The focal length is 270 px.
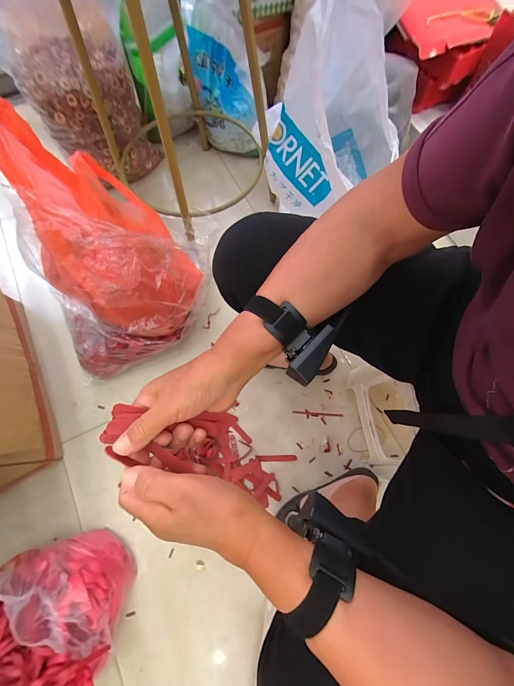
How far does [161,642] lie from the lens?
0.591 meters

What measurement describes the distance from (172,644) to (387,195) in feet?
3.003

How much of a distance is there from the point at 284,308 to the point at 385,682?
0.939ft

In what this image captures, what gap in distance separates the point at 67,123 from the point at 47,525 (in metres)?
1.024

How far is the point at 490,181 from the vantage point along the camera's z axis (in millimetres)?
183

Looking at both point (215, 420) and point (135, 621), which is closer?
point (215, 420)

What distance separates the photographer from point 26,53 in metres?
0.628

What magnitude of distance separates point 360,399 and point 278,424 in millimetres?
223

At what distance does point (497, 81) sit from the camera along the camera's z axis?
0.172 meters

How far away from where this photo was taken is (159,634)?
596 mm

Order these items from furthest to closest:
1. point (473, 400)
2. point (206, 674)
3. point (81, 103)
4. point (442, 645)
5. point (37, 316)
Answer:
point (37, 316) → point (81, 103) → point (206, 674) → point (473, 400) → point (442, 645)

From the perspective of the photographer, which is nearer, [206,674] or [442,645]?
[442,645]

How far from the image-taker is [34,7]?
628mm

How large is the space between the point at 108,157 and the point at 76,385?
0.692 meters

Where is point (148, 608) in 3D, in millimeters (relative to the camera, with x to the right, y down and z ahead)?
(-242, 595, 608)

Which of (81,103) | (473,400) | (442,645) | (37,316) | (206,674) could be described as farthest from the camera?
(37,316)

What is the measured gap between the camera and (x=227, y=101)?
88.3cm

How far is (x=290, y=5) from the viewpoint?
862 mm

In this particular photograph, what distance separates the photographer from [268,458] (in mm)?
707

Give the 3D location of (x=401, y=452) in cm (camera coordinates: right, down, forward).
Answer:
(37.4, 28.5, 70.7)

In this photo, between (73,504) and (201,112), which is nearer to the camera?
(73,504)

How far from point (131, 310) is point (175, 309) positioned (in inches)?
3.99

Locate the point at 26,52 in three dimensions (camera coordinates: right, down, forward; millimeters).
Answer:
(-525, -659, 627)
